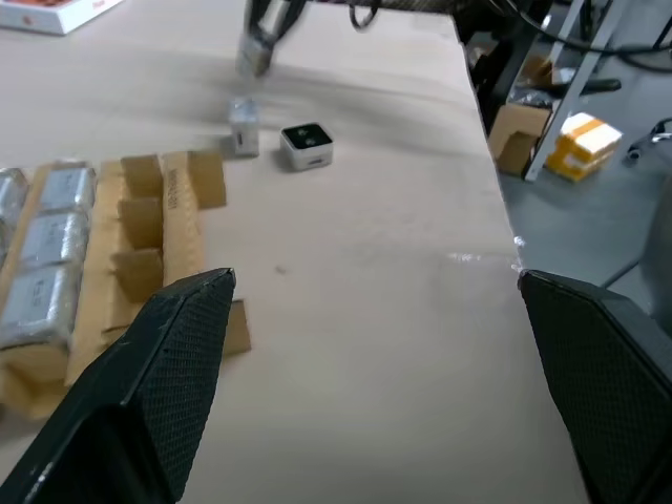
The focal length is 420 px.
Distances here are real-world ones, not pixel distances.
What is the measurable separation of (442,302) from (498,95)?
0.894 metres

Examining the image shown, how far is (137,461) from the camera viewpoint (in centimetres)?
6.1

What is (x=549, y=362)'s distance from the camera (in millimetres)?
90

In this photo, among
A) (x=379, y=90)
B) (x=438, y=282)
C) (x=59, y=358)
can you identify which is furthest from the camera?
(x=379, y=90)

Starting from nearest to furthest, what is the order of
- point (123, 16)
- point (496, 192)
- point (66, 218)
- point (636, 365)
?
point (636, 365) → point (66, 218) → point (496, 192) → point (123, 16)

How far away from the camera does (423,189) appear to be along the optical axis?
356 mm

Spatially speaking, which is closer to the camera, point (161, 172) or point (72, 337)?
point (72, 337)

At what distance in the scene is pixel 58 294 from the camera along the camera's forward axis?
0.203 m

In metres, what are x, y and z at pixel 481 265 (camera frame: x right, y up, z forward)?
(0.105, -0.006, 0.301)

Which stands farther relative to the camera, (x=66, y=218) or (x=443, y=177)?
(x=443, y=177)

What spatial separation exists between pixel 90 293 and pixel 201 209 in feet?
0.399

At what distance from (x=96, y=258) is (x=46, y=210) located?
0.156 feet

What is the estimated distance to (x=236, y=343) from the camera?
23.1 centimetres

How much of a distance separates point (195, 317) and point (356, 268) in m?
0.215

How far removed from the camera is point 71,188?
25.5cm

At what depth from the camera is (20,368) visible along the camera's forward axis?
191 millimetres

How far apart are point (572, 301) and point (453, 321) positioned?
18.8cm

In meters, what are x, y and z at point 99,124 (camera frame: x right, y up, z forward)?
(-0.227, 0.127, 0.389)

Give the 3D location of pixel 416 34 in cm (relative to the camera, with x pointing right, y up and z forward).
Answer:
(11.5, 32.6, 59.9)

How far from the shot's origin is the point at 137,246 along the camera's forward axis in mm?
273

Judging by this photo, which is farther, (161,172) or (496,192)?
(496,192)

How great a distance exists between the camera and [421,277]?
0.943ft

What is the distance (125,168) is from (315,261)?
0.149 metres
